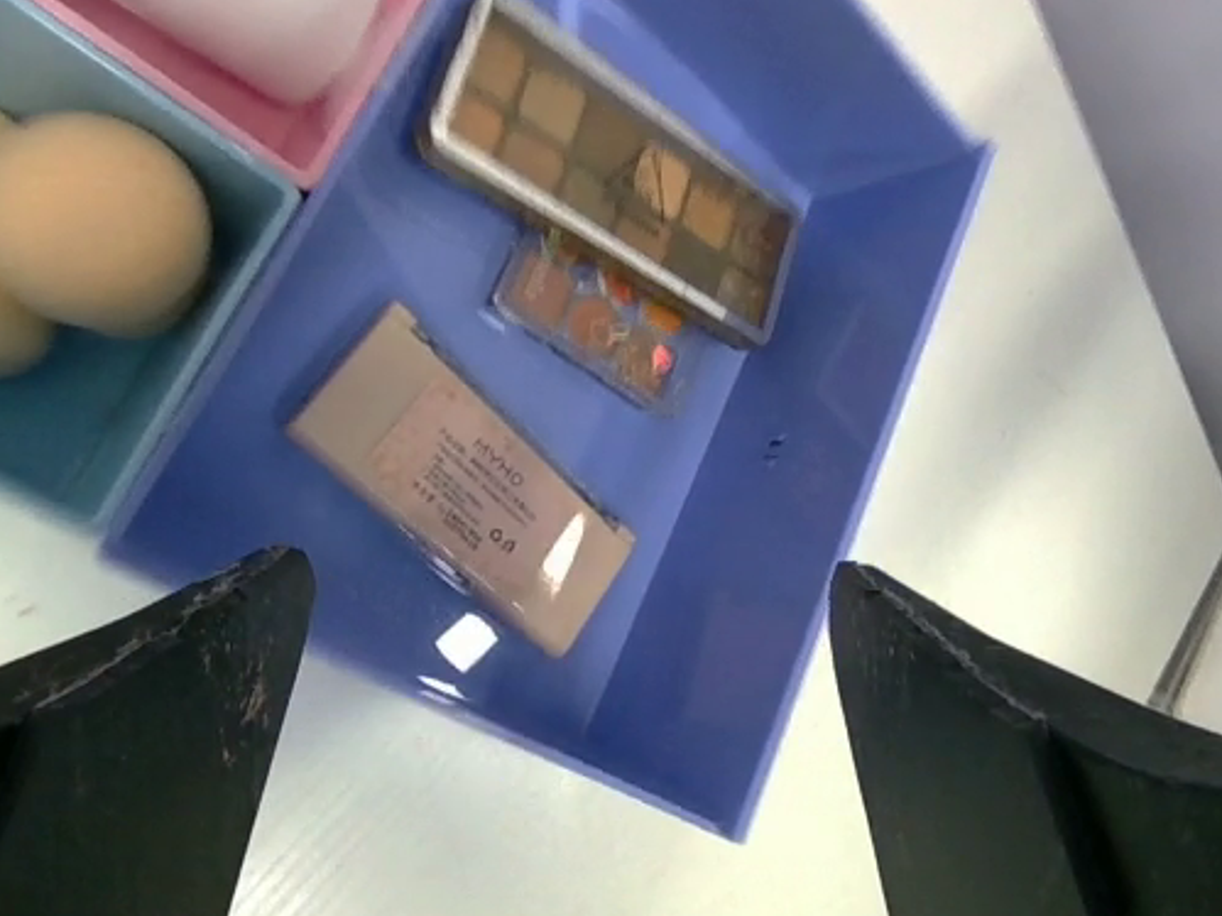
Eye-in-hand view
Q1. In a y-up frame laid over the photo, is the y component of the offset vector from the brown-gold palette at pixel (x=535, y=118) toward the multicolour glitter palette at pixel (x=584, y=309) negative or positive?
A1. negative

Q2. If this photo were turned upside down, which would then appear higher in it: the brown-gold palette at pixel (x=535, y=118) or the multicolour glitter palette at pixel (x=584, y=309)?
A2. the multicolour glitter palette

